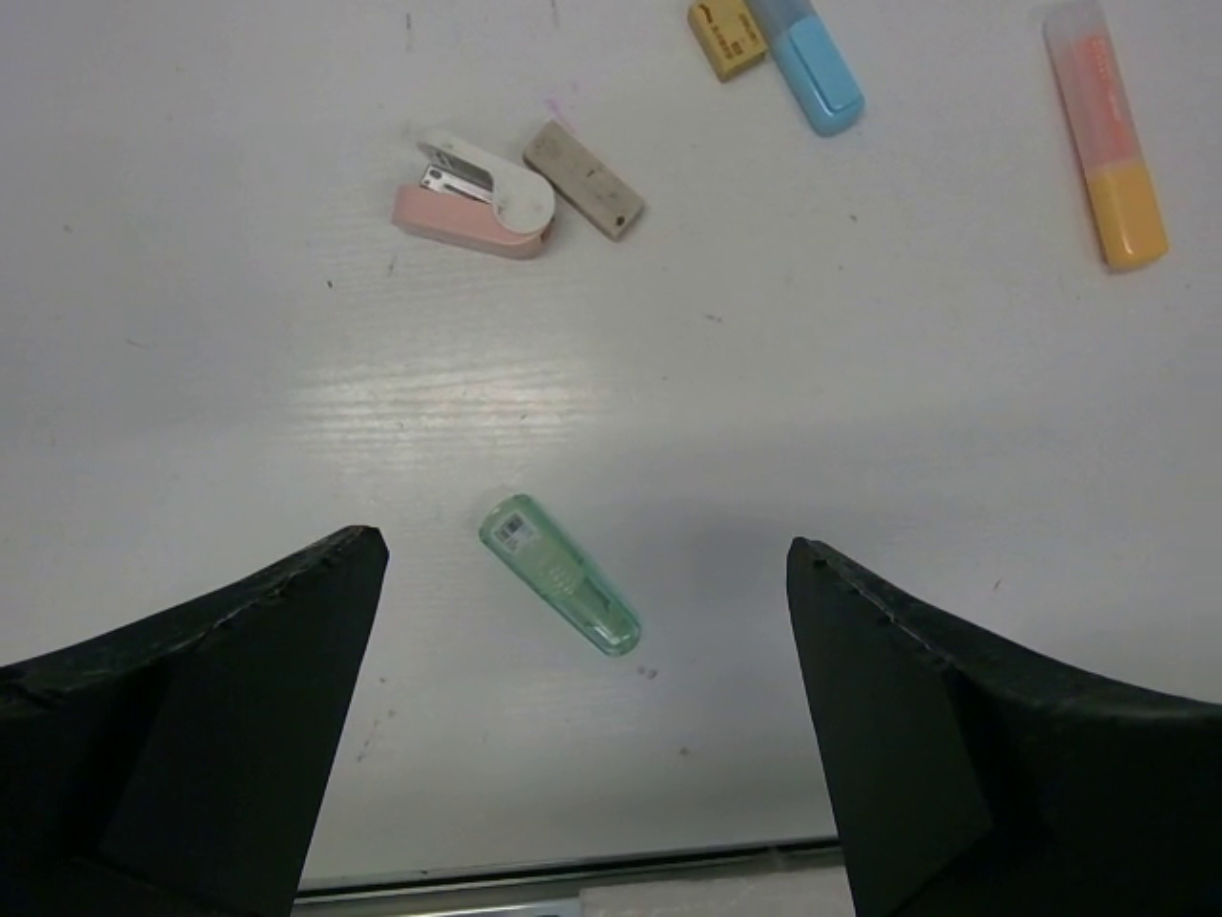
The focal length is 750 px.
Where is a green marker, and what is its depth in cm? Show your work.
Pixel: (520, 533)
Endpoints: (495, 509), (633, 646)
Apparent size = sqrt((633 - 495)^2 + (646 - 509)^2) = 194 px
Real size: about 8.5 cm
Distance = focal length * real size / apparent size = 750 * 8.5 / 194 = 32.9 cm
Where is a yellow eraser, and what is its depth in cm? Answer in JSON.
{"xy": [728, 33], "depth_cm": 31.7}
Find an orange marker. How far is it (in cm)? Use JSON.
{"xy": [1127, 214], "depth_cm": 32.1}
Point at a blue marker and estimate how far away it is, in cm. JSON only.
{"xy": [821, 81], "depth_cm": 31.5}
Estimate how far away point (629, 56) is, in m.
0.327
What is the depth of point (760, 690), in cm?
33.8
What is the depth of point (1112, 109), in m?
0.320
